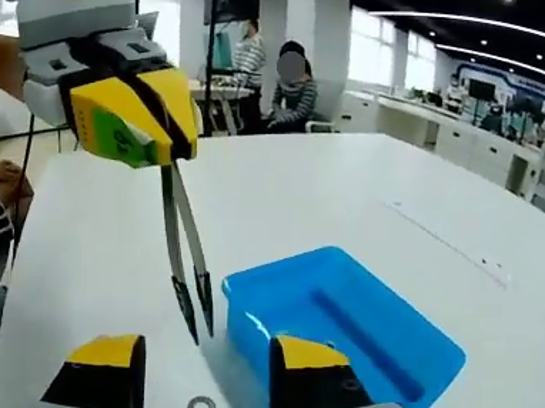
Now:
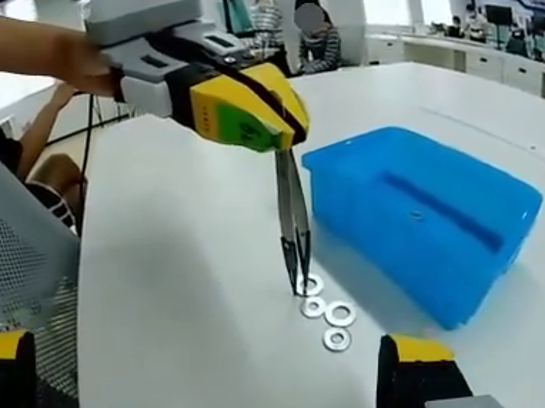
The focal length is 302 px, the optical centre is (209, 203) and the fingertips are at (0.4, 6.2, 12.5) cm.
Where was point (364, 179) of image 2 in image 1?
[288, 301]
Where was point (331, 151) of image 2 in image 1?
[260, 274]
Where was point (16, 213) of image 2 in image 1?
out of view
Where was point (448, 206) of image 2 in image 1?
[370, 338]
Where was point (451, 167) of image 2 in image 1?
[380, 303]
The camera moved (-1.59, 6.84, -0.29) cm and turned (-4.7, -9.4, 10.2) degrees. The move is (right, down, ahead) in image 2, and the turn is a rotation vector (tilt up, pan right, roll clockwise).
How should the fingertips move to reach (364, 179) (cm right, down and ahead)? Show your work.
In image 1: (288, 301)
Lens distortion: too large to triangulate
Estimated depth ≈ 25.3 cm
Right of the camera ≈ 14.3 cm
Down from the camera ≈ -2.2 cm
Offset = (right, down, depth) − fingertips = (14.3, -2.2, 25.3) − (0.4, 6.2, 12.5) = (13.9, -8.4, 12.8) cm
Between the fingers? no
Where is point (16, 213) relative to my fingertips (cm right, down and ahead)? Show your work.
In image 1: out of view, so can't triangulate
Estimated depth ≈ 24.2 cm
Right of the camera ≈ -18.2 cm
Down from the camera ≈ 0.9 cm
Offset = (right, down, depth) − fingertips = (-18.2, 0.9, 24.2) − (0.4, 6.2, 12.5) = (-18.6, -5.3, 11.7) cm
Between the fingers? no
